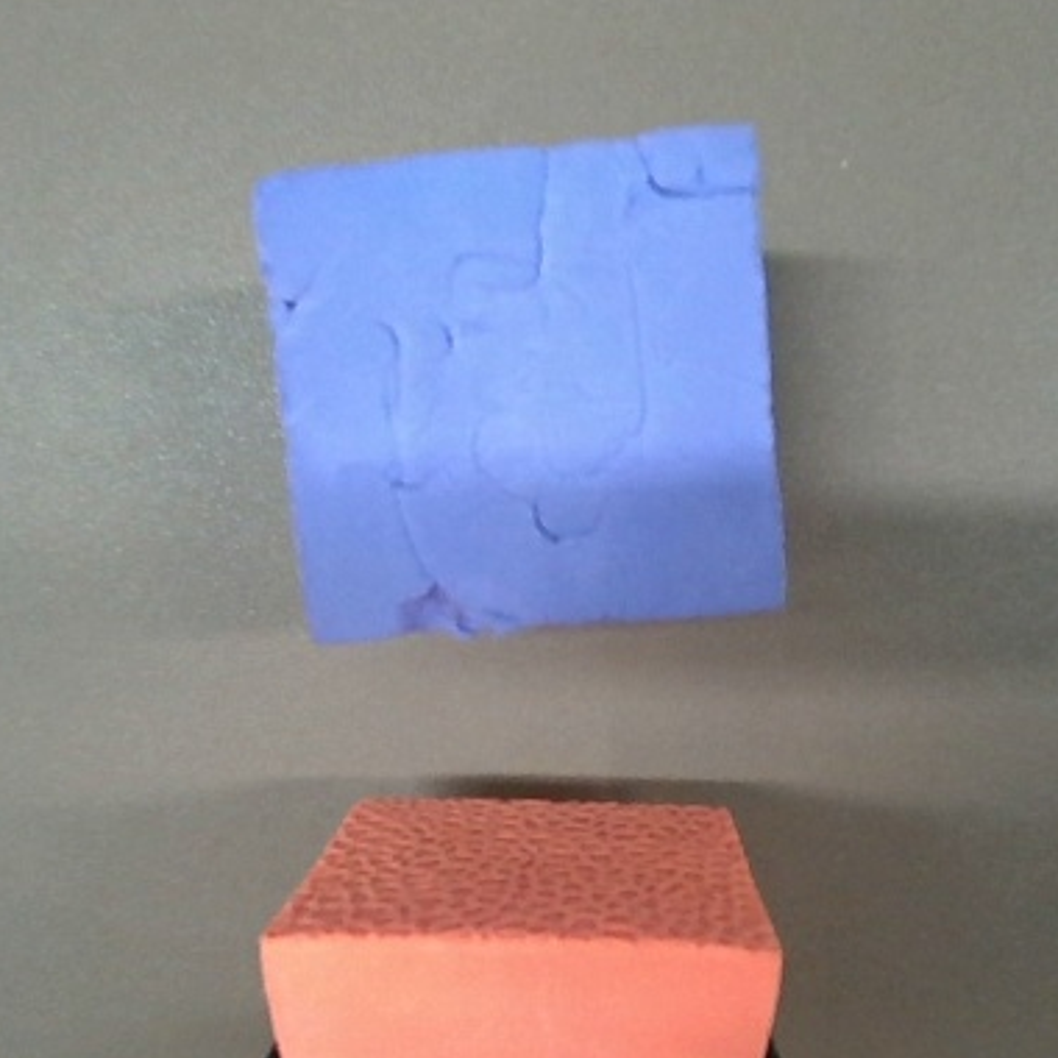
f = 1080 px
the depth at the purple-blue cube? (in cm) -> 13.3
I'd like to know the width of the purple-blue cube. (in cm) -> 6.0
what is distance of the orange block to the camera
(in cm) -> 11.9
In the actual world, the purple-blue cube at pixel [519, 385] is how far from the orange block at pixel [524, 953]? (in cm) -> 6.8
